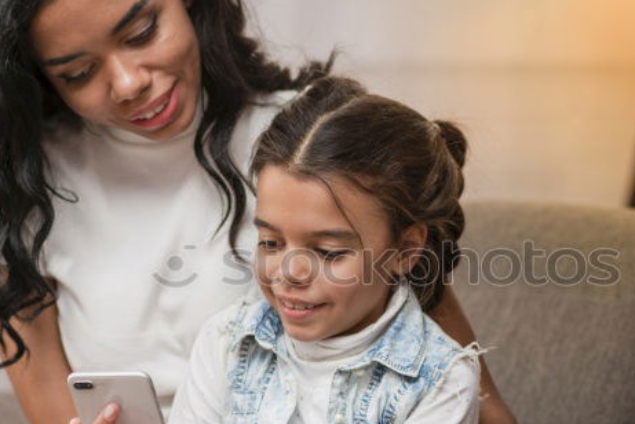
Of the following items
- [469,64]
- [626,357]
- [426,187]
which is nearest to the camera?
[426,187]

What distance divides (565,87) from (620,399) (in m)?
1.72

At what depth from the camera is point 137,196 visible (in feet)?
5.89

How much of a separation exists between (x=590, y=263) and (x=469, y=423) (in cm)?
51

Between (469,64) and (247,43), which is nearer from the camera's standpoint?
(247,43)

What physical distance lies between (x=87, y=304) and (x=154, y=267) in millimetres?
80

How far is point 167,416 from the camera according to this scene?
1710 millimetres

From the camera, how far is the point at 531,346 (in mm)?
1985

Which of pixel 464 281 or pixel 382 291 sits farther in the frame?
pixel 464 281

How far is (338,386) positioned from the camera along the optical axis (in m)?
1.56

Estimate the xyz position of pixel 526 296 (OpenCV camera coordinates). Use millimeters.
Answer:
(258, 104, 2043)

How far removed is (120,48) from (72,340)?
1.04 feet

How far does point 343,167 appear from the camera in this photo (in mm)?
1491

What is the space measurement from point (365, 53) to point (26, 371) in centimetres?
176

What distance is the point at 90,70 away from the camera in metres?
1.68

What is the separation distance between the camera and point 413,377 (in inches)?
60.3

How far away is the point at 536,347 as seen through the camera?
6.48ft

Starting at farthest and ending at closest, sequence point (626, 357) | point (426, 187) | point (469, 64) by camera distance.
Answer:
point (469, 64), point (626, 357), point (426, 187)

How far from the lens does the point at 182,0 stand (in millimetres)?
1744

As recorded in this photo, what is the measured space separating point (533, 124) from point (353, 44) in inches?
16.4

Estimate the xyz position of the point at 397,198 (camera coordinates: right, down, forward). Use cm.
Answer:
(7, -1, 152)

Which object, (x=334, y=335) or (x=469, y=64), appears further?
(x=469, y=64)

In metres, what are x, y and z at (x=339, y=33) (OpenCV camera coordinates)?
(0.05, -0.36, 3.38)
